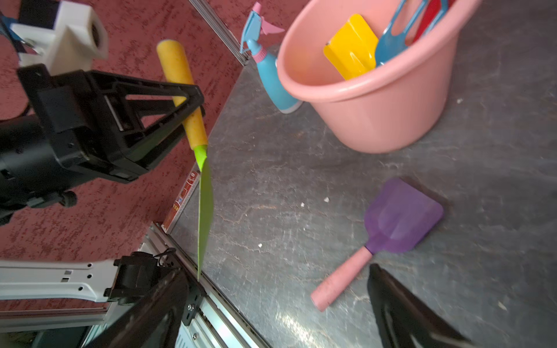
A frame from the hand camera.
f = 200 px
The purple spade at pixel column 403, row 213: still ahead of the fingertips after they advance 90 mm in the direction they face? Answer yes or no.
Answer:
yes
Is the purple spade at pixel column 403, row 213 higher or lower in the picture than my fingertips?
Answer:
higher
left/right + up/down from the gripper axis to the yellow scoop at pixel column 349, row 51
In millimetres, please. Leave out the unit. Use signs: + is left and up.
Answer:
(-120, 108)
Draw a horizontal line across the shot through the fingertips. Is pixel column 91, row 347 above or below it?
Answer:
below
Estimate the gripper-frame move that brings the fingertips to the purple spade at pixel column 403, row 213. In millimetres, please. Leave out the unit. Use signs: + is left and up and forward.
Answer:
(-172, -78, 150)
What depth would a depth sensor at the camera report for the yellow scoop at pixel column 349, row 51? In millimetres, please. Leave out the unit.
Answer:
322
